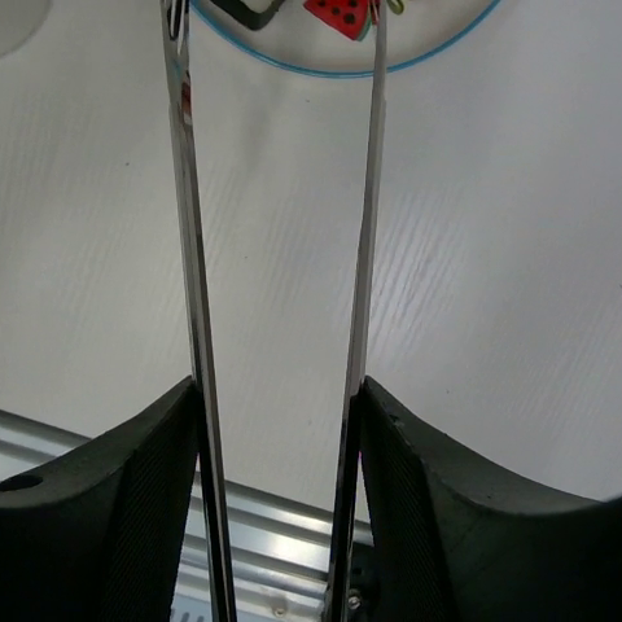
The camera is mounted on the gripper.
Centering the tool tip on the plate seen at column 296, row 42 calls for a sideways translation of 0.8 centimetres to the right.
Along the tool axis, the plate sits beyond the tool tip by 19.8 centimetres.
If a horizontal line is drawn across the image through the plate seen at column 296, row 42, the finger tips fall below it.
